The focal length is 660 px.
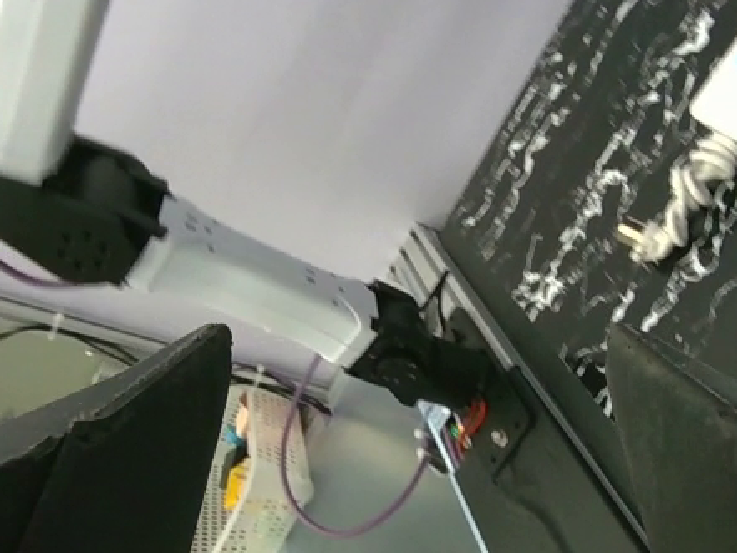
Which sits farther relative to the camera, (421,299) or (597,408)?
(421,299)

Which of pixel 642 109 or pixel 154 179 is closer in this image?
pixel 154 179

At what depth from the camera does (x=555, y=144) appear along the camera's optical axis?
66.5 cm

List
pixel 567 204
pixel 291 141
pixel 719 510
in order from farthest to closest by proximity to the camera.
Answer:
pixel 291 141 → pixel 567 204 → pixel 719 510

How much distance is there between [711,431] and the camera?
9.2 cm

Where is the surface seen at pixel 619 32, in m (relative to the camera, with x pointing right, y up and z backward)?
(0.252, 0.245, -0.628)

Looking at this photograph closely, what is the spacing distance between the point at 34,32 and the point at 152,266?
0.18 metres

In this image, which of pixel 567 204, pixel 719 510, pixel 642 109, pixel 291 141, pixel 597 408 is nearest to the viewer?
pixel 719 510

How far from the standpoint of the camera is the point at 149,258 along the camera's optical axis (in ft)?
1.59

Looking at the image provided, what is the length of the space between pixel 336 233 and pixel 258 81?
0.738 ft

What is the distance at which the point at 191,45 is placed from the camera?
746 mm

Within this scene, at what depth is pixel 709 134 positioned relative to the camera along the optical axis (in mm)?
482

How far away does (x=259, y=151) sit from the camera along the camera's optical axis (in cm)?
81.9

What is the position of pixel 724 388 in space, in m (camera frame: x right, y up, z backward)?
(0.056, -0.018, -0.098)

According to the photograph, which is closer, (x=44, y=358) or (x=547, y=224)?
(x=547, y=224)

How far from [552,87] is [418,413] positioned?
0.39 m

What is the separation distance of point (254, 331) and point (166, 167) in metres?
0.25

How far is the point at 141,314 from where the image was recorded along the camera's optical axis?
87.3cm

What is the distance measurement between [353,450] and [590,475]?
41.0cm

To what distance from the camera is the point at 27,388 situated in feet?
2.91

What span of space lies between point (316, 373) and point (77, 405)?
0.88 m

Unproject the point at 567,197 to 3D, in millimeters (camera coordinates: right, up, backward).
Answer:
(193, 76, -618)

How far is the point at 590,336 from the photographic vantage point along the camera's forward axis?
20.89 inches
